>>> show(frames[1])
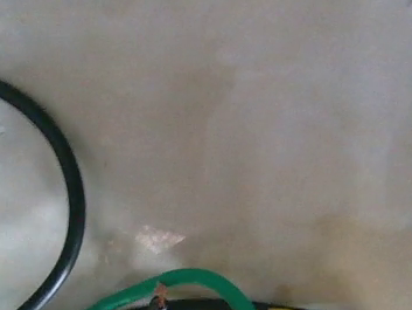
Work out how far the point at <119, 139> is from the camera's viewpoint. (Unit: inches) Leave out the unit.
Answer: 3.5
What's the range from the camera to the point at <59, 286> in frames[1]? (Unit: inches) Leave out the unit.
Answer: 4.0
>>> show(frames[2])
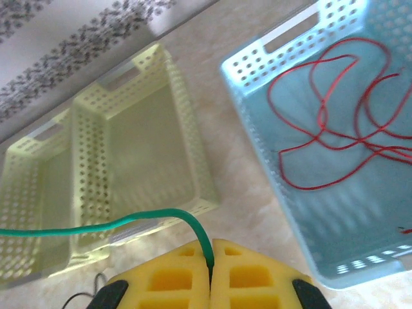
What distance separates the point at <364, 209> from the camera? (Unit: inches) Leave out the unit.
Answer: 11.1
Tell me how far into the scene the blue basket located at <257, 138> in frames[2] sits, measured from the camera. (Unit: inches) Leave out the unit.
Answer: 12.1
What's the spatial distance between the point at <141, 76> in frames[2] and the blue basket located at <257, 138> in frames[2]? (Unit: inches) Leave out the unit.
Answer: 10.7
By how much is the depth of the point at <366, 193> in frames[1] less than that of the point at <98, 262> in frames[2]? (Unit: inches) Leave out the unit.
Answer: 13.8
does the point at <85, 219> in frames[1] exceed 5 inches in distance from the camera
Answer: no
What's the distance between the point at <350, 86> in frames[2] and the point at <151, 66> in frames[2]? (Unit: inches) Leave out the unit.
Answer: 12.6
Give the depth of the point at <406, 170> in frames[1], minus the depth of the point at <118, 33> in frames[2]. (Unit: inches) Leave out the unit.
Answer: -18.3
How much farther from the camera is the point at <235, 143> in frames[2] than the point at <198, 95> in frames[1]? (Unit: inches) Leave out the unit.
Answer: 12.0
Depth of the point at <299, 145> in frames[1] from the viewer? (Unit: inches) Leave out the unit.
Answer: 3.2
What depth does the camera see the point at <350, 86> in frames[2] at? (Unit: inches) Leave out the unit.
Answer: 13.1
